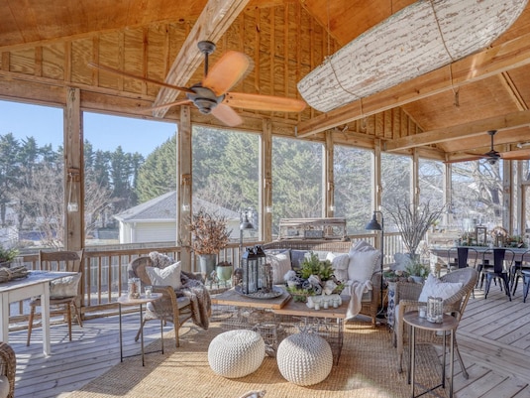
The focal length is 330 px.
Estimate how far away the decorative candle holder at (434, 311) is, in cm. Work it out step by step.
Edges: (435, 297), (434, 323)
Real size ≈ 19.7 cm
Size in pixels = √((435 - 434)² + (323 - 297)²) = 26 px
Depth = focal length · real size / size in pixels = 330 · 19.7 / 26 = 250.0 cm
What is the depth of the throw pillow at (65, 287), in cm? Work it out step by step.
Edges: (49, 285), (79, 285)
Real size ≈ 35.3 cm
Size in pixels = 79 - 49 = 30 px
Depth = focal length · real size / size in pixels = 330 · 35.3 / 30 = 388.3 cm
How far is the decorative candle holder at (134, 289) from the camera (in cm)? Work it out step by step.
Edges: (134, 277), (134, 298)
Real size ≈ 20.4 cm
Size in pixels = 298 - 277 = 21 px
Depth = focal length · real size / size in pixels = 330 · 20.4 / 21 = 320.6 cm
